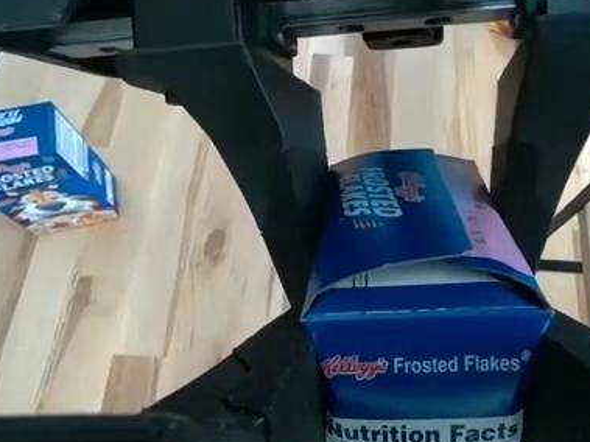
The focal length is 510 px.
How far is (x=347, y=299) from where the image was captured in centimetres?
8.3

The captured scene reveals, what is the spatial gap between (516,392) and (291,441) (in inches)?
1.52

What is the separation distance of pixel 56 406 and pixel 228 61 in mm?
415

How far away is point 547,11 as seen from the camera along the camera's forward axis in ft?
0.301

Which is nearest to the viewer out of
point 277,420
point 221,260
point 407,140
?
point 277,420

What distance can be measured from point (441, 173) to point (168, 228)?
1.303 feet

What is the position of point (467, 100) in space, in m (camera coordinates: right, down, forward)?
(0.182, -0.127, 0.509)

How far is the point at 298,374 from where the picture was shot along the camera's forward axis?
0.073 metres

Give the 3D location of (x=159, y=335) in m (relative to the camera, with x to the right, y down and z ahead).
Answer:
(-0.111, 0.096, 0.445)

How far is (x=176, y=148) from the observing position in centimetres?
51.0

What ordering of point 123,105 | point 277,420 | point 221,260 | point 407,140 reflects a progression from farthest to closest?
point 123,105
point 407,140
point 221,260
point 277,420

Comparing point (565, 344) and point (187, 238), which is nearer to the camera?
point (565, 344)

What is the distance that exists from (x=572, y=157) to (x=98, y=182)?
415mm

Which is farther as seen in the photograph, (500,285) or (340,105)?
(340,105)

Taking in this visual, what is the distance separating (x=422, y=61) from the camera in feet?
1.743

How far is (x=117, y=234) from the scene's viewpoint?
1.580ft

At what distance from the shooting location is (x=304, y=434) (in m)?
0.078

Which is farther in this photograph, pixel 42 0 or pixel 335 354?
pixel 42 0

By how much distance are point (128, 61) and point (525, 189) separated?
0.083 m

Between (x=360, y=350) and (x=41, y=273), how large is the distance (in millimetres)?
453

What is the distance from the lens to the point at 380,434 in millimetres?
85

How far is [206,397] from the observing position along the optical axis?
64 millimetres

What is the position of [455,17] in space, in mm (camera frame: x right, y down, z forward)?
(36, -45, 108)
